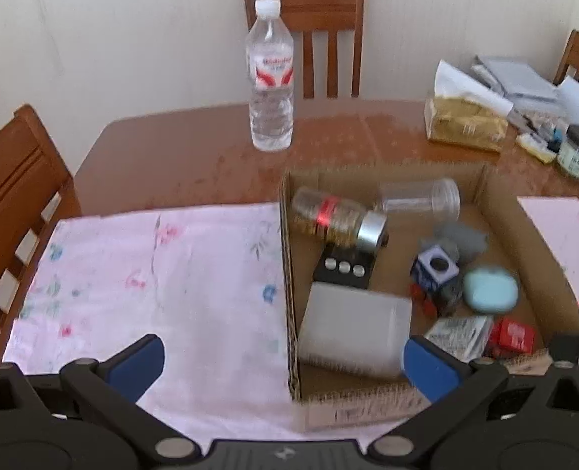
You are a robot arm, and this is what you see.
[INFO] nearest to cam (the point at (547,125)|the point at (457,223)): The point at (457,223)
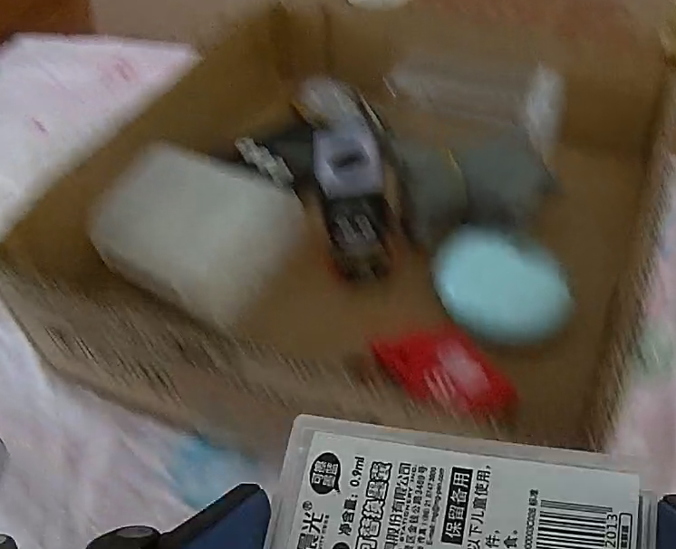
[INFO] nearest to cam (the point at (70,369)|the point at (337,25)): The point at (70,369)
